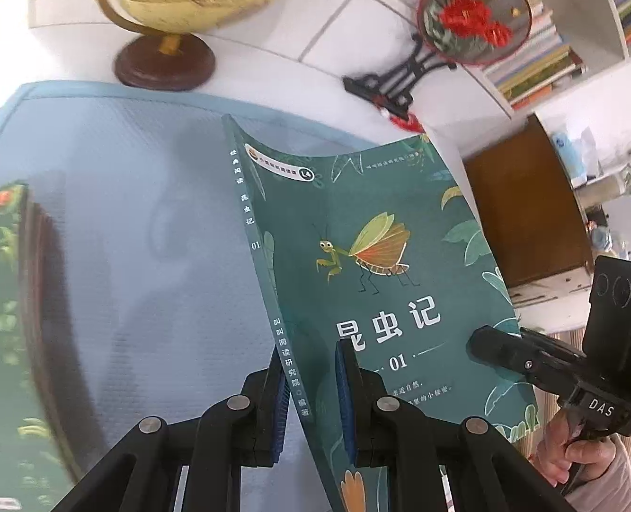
Taking 40 inches as the threshold, is the brown cabinet located at (524, 203) beyond it from the camera?
(A) No (B) Yes
(A)
Range to the black stand located at (415, 70)?
(A) 17.0 inches (B) 8.7 inches (C) 4.4 inches (D) 33.5 inches
(A)
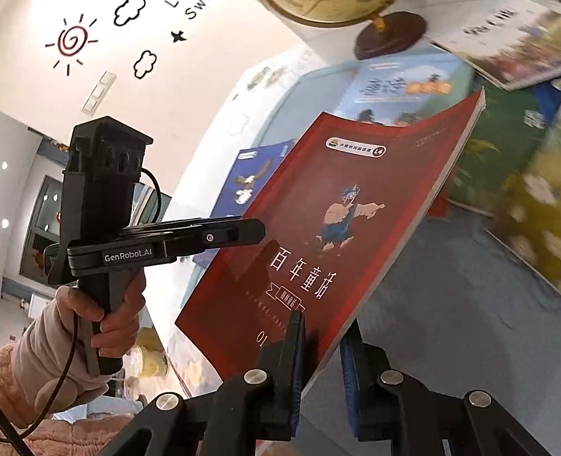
Taking 70 inches as the threshold, is the spot at (230, 120) beyond it from the camera?
(A) Yes (B) No
(B)
Range to the spot at (75, 218)?
(A) 49.7 inches (B) 25.7 inches (C) 13.3 inches (D) 6.9 inches
(D)
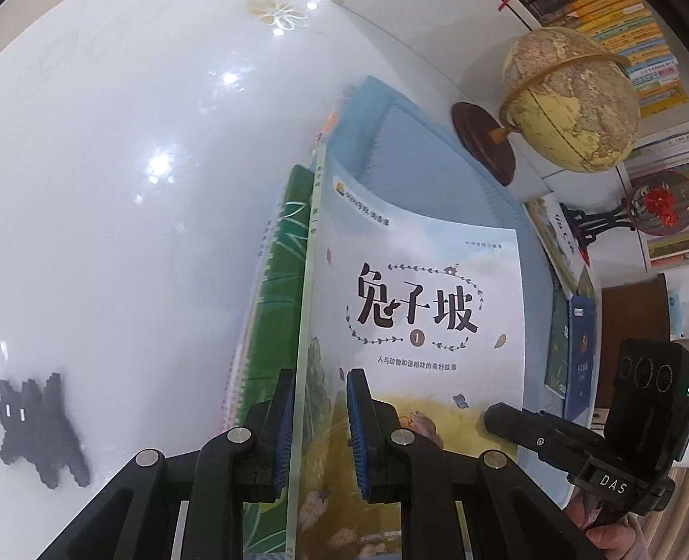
Taking 5 inches as the threshold, is the white storybook located at (422, 305) beyond it from the camera?
(A) Yes (B) No
(A)
Range to the green book located at (276, 286)?
(A) 4.2 inches (B) 8.2 inches (C) 5.8 inches
(C)
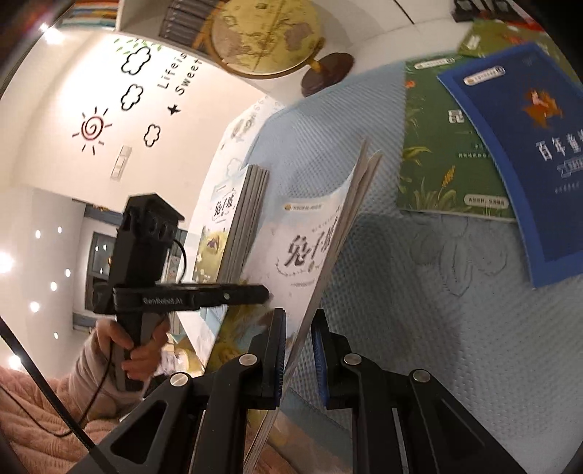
Taking 5.7 inches as the threshold, is the spot at (154, 334) beyond it from the camera?
(A) No (B) Yes
(B)
Range to the green book located at (437, 157)?
(A) 11.9 inches (B) 5.8 inches
(B)
